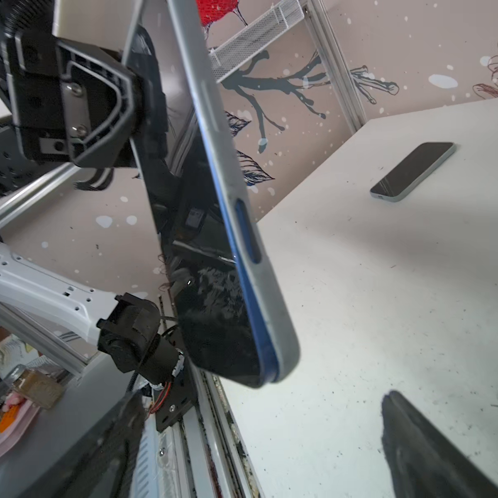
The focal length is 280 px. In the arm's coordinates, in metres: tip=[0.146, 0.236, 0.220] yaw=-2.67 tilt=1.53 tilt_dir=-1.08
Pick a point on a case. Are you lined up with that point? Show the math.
Case: at (274, 302)
Where the gripper would land if it went straight down: below the image
Offset right in the image ≈ 0.019 m
Offset up in the image ≈ 0.017 m
Image right, in the arm's axes = (cos(yaw), sin(yaw)) = (cos(-2.67), sin(-2.67)) = (-0.891, -0.454)
Image up, in the arm's axes = (-sin(yaw), cos(yaw)) = (0.454, -0.891)
Move = offset right × image right + offset up × image up = 0.019 × (-0.891, -0.454) + 0.017 × (0.454, -0.891) = (-0.009, -0.024) m
Goal = tip + move = (0.146, 0.236) + (-0.009, -0.024) = (0.137, 0.212) m
Length of the move = √((-0.009)² + (-0.024)²) = 0.026 m
Lined up (within 0.02 m)? 0.026 ≥ 0.02, so no
